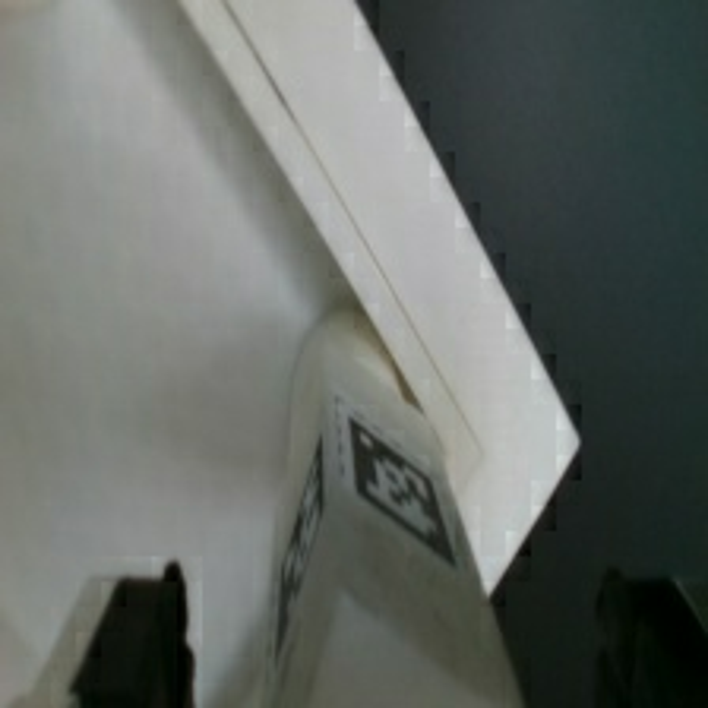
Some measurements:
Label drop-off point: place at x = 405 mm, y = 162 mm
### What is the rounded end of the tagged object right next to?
A straight white ledge

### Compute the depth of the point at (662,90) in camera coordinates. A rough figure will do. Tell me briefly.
From the viewpoint of this photo, the point at (662,90) is 15 centimetres away.

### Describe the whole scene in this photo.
A white object with a rounded end and black-and-white markers on its sides points up from the bottom of the view towards a straight white ledge. A pale surface fills the left side, and a dark grey-green area lies to the right. Blurry dark gripper fingers show at the lower left and lower right.

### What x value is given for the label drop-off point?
The x value for the label drop-off point is 405 mm.

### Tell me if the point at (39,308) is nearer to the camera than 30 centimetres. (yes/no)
Yes.

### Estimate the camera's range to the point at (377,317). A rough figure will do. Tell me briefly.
The z-distance from the camera to the point at (377,317) is 13 centimetres.

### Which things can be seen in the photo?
Tagged white object, white ledge, pale surface, dark background, gripper fingers

